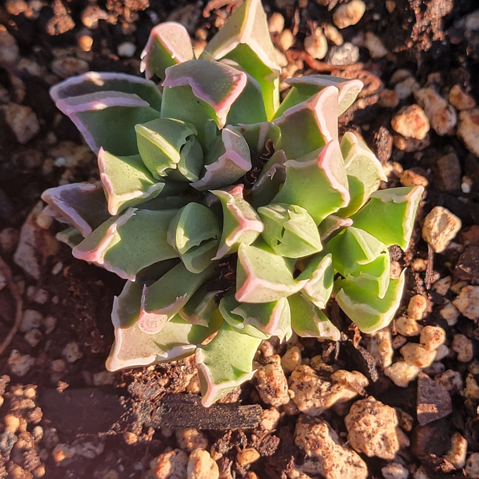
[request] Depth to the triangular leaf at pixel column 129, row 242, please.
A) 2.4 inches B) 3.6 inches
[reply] B) 3.6 inches
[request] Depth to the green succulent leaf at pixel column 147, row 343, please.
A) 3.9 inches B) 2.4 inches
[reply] A) 3.9 inches
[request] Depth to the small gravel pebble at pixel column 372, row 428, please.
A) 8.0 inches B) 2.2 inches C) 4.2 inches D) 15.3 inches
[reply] C) 4.2 inches
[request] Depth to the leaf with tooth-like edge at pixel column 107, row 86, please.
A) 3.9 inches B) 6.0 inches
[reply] A) 3.9 inches
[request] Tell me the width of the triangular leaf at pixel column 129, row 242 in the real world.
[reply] 0.4 inches
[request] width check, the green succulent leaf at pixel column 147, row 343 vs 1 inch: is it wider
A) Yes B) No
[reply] B) No
